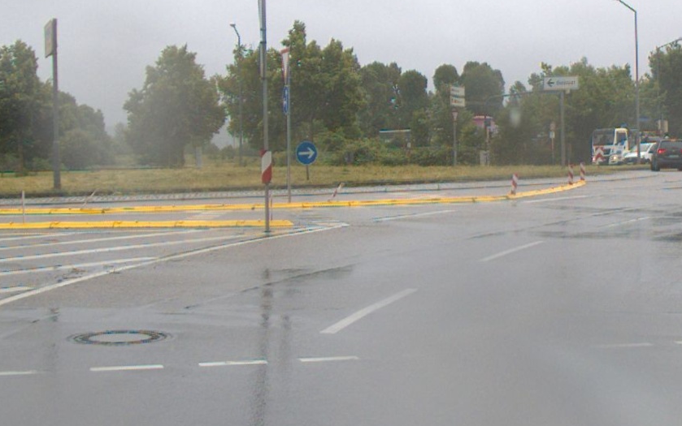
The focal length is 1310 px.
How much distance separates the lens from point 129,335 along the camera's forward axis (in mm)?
10257

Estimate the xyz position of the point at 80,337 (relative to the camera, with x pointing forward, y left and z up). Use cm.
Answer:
(1023, 194, -89)

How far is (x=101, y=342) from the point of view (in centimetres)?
1014

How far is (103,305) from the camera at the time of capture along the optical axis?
1232 centimetres

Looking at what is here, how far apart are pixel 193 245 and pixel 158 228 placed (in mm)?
3743

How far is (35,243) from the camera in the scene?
735 inches

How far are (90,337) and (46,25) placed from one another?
24.2m

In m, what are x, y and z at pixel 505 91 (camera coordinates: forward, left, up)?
(45.02, -5.67, 4.02)

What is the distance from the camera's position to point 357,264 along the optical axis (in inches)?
827

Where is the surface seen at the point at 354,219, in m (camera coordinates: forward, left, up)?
(23.18, -0.25, -0.11)

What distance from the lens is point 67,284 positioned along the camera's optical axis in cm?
1402

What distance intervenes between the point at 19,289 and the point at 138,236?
669 centimetres

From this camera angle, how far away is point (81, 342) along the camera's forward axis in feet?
33.2

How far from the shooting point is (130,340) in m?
10.1

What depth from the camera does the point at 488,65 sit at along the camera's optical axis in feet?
149
